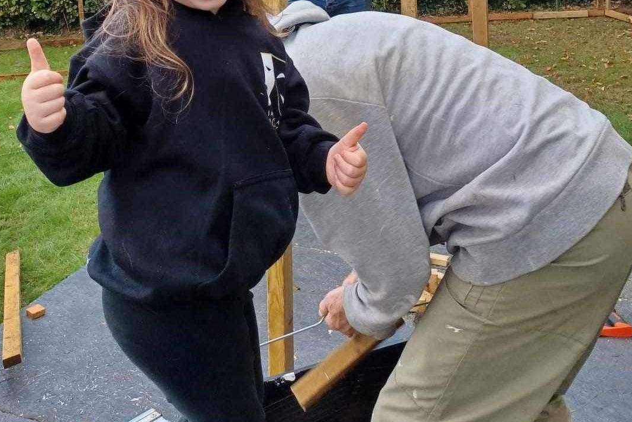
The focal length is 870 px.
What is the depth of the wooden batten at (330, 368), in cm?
180.2
